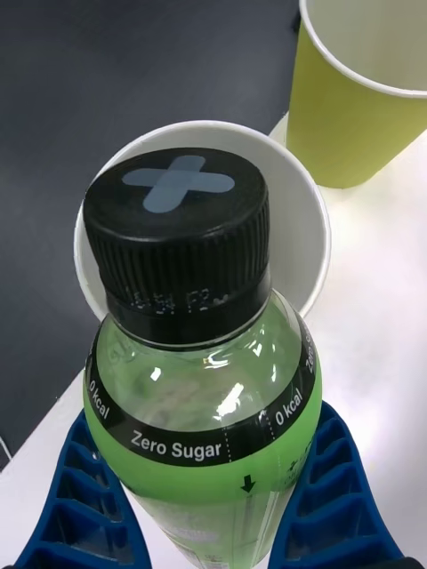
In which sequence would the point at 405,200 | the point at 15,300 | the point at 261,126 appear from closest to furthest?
the point at 405,200, the point at 15,300, the point at 261,126

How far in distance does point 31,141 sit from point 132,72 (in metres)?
0.500

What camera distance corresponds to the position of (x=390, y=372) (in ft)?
1.563

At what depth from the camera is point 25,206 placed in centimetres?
134.0

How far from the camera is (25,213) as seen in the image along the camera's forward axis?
1334 mm

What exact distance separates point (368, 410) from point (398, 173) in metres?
0.353

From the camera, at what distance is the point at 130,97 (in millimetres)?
1416

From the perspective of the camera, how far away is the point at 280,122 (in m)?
0.549

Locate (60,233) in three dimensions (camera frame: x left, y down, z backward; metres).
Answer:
(0.572, -0.200, -1.317)

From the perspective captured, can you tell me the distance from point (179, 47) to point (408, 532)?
1704mm

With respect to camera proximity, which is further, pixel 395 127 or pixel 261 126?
pixel 261 126

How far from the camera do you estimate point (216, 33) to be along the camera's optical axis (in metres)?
1.462

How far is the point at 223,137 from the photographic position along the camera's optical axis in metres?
0.314

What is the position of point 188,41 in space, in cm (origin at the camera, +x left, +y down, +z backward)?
(10.1, -103.2, -145.7)

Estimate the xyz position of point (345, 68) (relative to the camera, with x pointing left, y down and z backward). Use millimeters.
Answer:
(-118, -192, -305)

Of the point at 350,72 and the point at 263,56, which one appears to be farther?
the point at 263,56

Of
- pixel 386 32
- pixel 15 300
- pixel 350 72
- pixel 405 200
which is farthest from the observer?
pixel 15 300

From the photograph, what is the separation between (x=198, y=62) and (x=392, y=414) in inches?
59.04

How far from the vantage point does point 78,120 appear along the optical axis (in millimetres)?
1402

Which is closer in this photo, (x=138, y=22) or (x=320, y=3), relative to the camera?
(x=320, y=3)

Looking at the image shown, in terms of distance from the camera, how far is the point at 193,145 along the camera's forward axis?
32.4cm

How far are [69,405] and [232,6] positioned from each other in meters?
1.718

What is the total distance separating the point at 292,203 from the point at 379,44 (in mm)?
299
